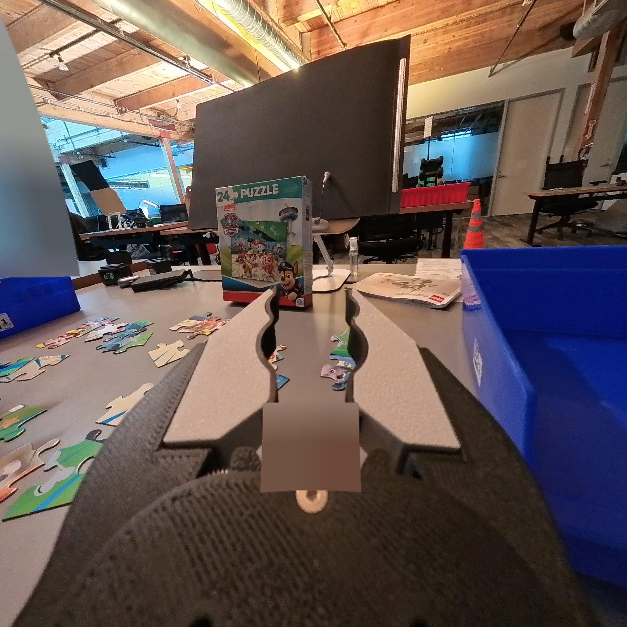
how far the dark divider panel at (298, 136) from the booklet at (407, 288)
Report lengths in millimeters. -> Estimated: 352mm.
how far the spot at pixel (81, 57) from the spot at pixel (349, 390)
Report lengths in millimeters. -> Estimated: 6923mm.
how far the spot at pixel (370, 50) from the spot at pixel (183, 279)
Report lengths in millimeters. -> Estimated: 625mm.
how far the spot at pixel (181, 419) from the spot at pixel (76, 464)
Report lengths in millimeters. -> Estimated: 236mm.
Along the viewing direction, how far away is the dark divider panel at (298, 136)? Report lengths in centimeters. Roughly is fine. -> It's roughly 50cm from the lens.
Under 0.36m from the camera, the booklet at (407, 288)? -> no
